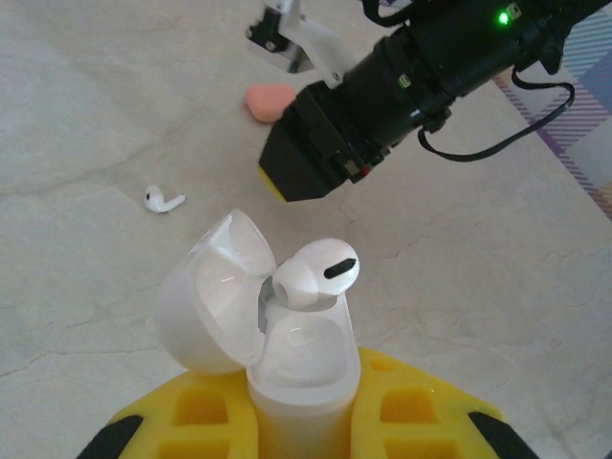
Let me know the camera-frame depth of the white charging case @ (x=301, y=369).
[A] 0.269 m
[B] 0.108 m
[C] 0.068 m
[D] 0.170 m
C
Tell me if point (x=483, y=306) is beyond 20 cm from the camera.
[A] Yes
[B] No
A
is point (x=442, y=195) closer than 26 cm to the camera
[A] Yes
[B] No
B
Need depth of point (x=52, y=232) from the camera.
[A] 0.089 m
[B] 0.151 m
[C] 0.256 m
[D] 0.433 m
C
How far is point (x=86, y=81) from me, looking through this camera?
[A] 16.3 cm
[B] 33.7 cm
B
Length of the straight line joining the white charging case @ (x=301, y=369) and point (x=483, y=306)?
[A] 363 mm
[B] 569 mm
A
